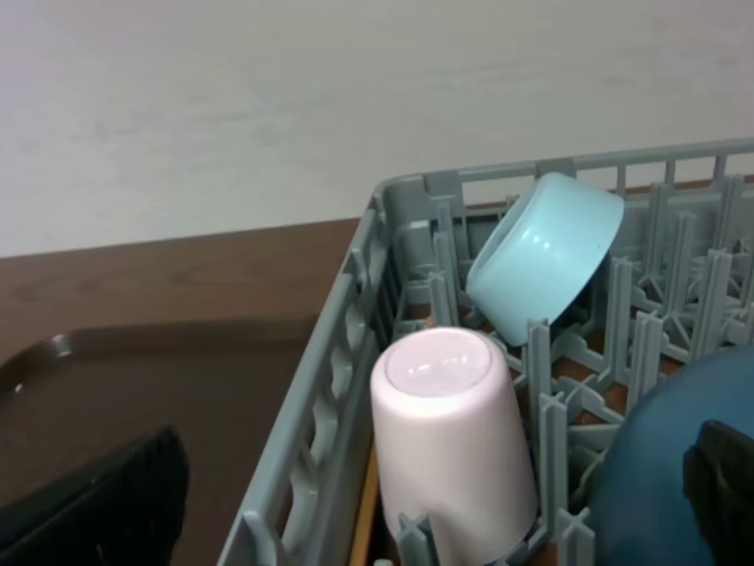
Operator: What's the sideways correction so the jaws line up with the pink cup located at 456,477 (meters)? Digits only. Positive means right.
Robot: 0.010
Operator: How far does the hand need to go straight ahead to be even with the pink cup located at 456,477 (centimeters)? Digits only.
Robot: 7.6
